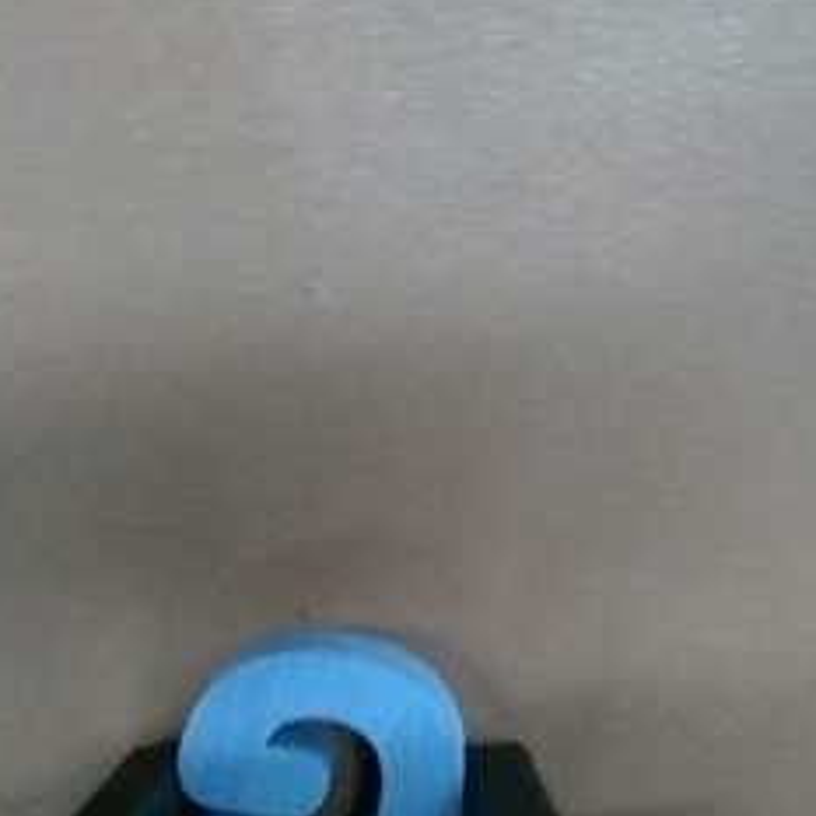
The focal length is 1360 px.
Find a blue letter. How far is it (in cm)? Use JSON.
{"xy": [320, 782], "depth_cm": 14.4}
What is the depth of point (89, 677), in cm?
15.3
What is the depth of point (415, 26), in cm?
14.7
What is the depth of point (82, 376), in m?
0.151
